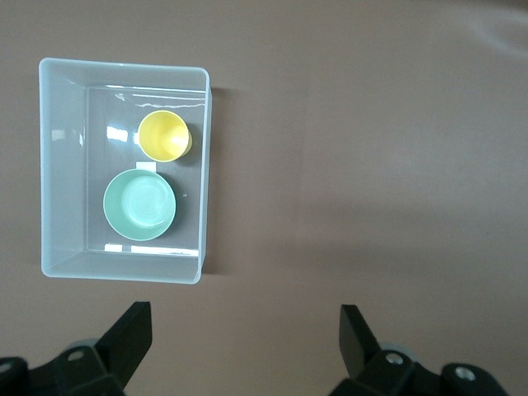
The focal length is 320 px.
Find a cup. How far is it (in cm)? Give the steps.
Pixel: (162, 136)
Edges: (140, 147), (186, 125)
Size in the image = sqrt((186 - 140)^2 + (147 - 125)^2) = 51 px
Physical size: about 8.4 cm
Depth = focal length * physical size / size in the image = 320 * 8.4 / 51 = 52.7 cm
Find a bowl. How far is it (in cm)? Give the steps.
Pixel: (139, 205)
Edges: (103, 205), (176, 205)
Size in the image = 176 - 103 = 73 px
Physical size: about 11.8 cm
Depth = focal length * physical size / size in the image = 320 * 11.8 / 73 = 51.7 cm
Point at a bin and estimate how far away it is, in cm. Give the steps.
Pixel: (62, 165)
Edges: (116, 278), (127, 64)
Size in the image = sqrt((127 - 116)^2 + (278 - 64)^2) = 214 px
Physical size: about 31.9 cm
Depth = focal length * physical size / size in the image = 320 * 31.9 / 214 = 47.7 cm
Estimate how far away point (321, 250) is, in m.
0.59
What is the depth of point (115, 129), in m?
0.56
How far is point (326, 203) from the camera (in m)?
0.58
